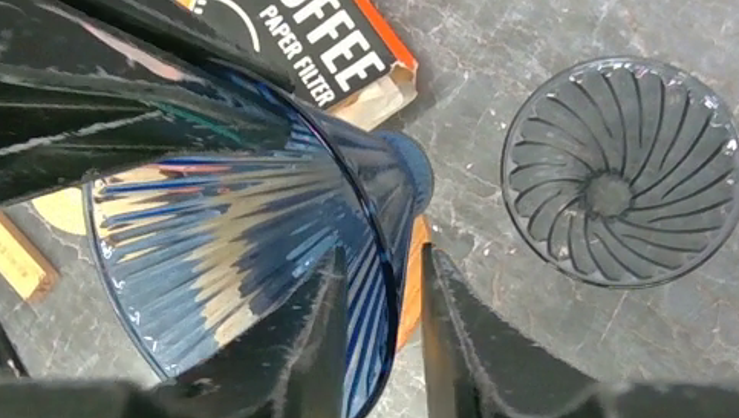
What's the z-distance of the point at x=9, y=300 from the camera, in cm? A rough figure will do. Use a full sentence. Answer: From the viewpoint of this photo, the point at x=9, y=300 is 49 centimetres away.
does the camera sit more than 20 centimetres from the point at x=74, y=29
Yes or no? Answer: no
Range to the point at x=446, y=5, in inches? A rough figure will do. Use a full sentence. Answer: The point at x=446, y=5 lies at roughly 17 inches from the camera.
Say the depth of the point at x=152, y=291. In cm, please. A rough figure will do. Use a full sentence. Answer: The point at x=152, y=291 sits 18 centimetres from the camera.
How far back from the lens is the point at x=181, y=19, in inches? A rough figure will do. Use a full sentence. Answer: From the lens, the point at x=181, y=19 is about 5 inches away.
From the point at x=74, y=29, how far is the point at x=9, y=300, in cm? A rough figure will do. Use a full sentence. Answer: The distance of the point at x=74, y=29 from the point at x=9, y=300 is about 44 centimetres.
